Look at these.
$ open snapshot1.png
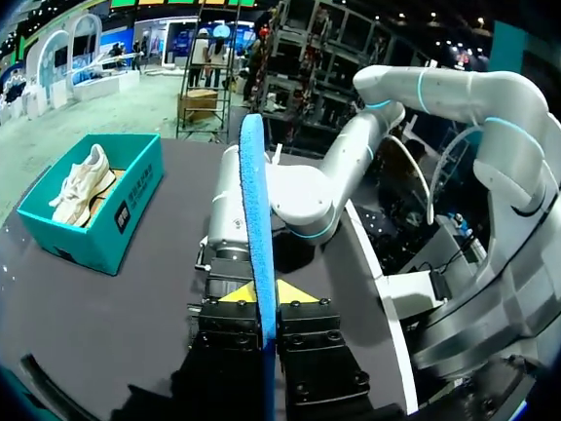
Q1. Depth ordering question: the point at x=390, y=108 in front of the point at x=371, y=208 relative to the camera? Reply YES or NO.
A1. YES

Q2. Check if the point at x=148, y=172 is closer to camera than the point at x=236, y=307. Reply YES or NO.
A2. NO

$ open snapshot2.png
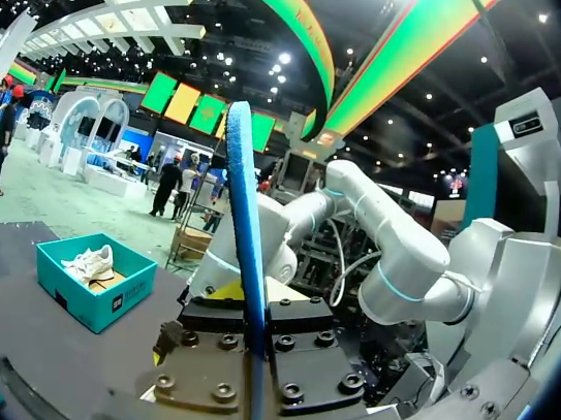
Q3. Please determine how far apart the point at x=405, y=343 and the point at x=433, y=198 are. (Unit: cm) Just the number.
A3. 620

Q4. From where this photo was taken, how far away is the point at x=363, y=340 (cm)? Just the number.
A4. 222

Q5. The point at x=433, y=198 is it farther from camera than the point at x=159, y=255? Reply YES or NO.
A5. YES

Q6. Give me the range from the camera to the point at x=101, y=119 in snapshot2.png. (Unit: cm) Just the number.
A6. 429

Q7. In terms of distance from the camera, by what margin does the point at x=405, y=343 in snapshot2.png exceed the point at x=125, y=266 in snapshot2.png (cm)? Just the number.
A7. 85

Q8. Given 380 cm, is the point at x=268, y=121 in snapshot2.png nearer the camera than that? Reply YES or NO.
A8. NO

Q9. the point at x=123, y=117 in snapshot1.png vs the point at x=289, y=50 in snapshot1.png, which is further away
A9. point at x=123, y=117 in snapshot1.png

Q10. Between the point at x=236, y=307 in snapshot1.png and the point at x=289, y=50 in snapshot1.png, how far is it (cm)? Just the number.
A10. 221

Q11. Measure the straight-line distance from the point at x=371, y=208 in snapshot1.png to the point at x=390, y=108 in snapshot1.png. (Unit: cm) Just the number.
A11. 183

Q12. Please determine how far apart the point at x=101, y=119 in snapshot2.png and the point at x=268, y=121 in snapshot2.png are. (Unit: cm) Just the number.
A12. 525

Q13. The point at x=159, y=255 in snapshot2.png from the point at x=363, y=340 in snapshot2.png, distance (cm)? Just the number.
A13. 301

